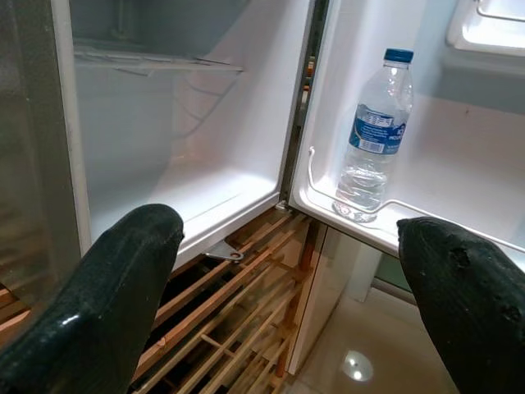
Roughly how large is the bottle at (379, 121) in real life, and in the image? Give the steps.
Real size ≈ 19.3 cm
Edge pixels: (353, 203), (403, 50)
Size in the image = √((403 − 353)² + (203 − 50)²) = 161 px
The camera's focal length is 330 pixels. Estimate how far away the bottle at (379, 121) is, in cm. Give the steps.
Depth = focal length × real size / size in the image = 330 × 19.3 / 161 = 39.6 cm
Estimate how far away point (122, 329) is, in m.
0.065
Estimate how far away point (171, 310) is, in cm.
32.7
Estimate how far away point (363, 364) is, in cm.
98.2
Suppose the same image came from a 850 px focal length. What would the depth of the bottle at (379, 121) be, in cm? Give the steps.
Depth = focal length × real size / size in the image = 850 × 19.3 / 161 = 101.9 cm
